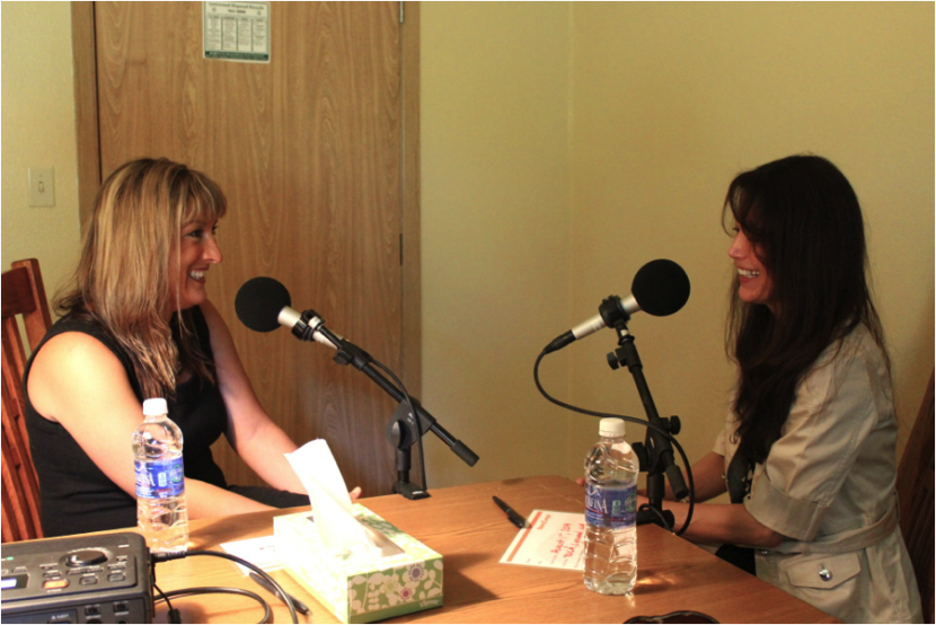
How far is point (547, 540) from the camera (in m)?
1.208
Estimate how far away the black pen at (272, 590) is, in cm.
99.9
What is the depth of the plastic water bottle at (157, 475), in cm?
116.6
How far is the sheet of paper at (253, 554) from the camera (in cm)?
114.3
